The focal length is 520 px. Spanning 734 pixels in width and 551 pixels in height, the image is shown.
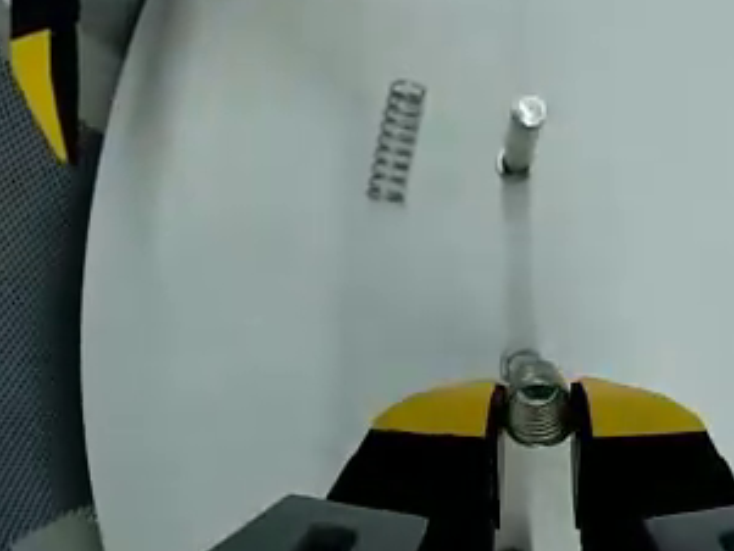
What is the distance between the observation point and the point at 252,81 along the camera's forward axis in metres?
0.24

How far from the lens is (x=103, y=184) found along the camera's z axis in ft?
0.83

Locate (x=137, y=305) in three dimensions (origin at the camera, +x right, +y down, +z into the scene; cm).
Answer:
(-11.4, 2.0, 23.9)

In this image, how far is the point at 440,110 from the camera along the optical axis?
22.1 cm

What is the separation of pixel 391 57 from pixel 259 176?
8.4cm

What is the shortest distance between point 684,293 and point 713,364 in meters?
0.04

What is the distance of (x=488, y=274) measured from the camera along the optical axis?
209mm

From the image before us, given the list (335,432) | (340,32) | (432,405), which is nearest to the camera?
(432,405)

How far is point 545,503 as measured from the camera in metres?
0.19

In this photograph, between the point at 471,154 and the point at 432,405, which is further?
the point at 471,154

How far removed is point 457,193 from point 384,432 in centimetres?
14.2

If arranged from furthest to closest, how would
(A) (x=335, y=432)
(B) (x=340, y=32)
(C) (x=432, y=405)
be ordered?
(B) (x=340, y=32) > (A) (x=335, y=432) > (C) (x=432, y=405)

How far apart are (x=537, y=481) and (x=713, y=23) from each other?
9.56 inches

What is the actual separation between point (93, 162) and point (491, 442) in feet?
0.89

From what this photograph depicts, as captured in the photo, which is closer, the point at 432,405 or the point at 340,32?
the point at 432,405

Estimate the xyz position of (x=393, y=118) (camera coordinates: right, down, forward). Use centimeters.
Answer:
(1.1, -6.9, 22.1)

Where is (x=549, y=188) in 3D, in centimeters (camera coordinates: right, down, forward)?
(7.7, -3.6, 20.7)

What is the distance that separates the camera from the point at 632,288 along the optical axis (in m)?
0.20

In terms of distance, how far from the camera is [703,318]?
188 mm

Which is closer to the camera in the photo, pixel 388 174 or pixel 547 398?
pixel 547 398

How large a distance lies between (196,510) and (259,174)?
6.41 inches

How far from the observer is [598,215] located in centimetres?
20.2

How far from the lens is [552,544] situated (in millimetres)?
191
